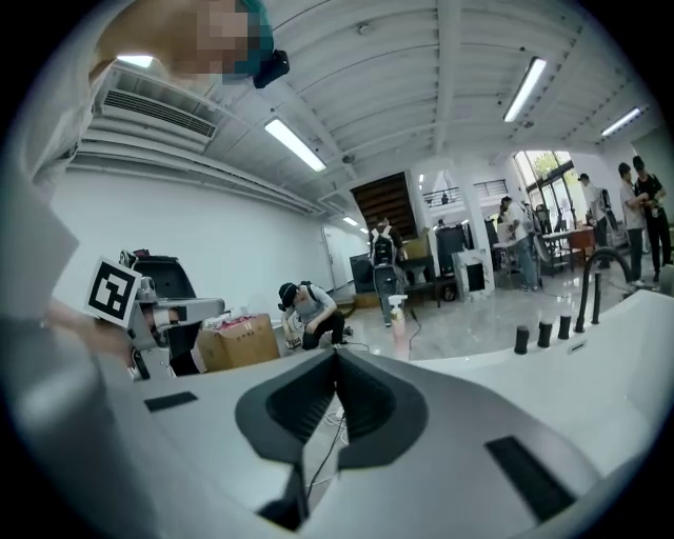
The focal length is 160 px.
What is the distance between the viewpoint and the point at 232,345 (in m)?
1.120

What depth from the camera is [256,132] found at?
5.050ft

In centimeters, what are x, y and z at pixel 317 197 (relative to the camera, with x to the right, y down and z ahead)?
(-54.8, -179.1, 375.7)

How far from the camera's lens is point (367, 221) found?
440.7 centimetres

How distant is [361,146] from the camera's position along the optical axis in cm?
207.8

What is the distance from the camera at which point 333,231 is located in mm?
5452

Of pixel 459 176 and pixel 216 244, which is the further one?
pixel 459 176

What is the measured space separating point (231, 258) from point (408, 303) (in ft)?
10.526

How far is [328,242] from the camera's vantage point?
4.986m

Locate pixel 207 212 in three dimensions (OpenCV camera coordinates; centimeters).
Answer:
(-184.5, -79.7, 178.5)

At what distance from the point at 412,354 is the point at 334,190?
11.279 ft

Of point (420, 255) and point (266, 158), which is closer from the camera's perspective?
point (266, 158)

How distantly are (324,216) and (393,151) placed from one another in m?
2.873

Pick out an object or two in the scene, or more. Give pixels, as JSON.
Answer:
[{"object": "bottle", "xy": [397, 316]}]

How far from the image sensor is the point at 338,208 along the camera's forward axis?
4345 millimetres

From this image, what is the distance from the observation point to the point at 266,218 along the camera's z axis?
2.824m

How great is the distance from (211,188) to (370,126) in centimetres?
254.1

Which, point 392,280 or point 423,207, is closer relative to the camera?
point 392,280
